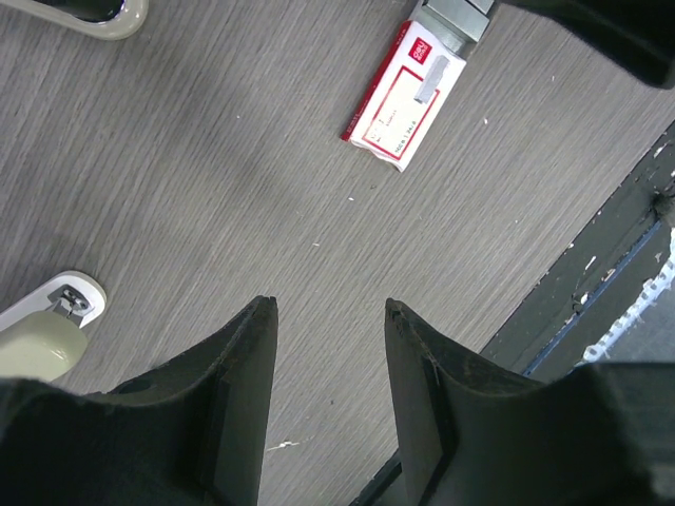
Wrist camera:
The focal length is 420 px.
How far is the point at [455, 25] from me, looking through this camera, in metres? Leave out the unit.
=> 0.212
the depth at the point at [52, 178], in metres? Leave out the unit.
=> 0.198
Please compute the straight-line distance between the point at [194, 92] and the point at [155, 272]. Use metres. Leave out the unit.
=> 0.100
Distance of the point at [426, 484] from the lens, in metres? Leave out the unit.
=> 0.082
Is the point at [155, 272] or is the point at [194, 92] the farther one from the camera?
=> point at [155, 272]
distance from camera to the point at [460, 30], in metres? Leave out the unit.
=> 0.213
Not the pixel distance, the real one: how far is the point at [460, 30] from the point at [362, 288], in metres? Leave out the unit.
=> 0.160
How far does the point at [362, 288] lie from the point of view of this shot, in metres? Leave out the unit.
=> 0.276
